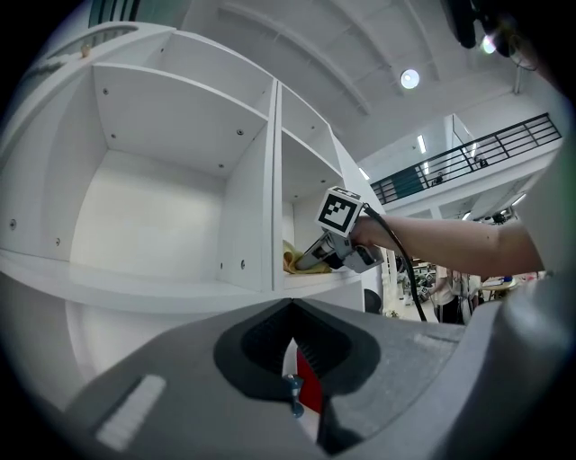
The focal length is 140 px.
[request] Distance of the spot at (216, 277) from the lens? A rough figure will do.
[reply] 31 cm
[request] Of the spot at (393, 287) and the spot at (376, 285), is the latter farther from the camera? Yes or no?
[reply] No
[request] For this image, determine the depth of the spot at (379, 124). A rough figure will do.
[reply] 284 cm
[request] is the spot at (222, 269) nearer to camera compared to the spot at (410, 183)
Yes or no?
[reply] Yes
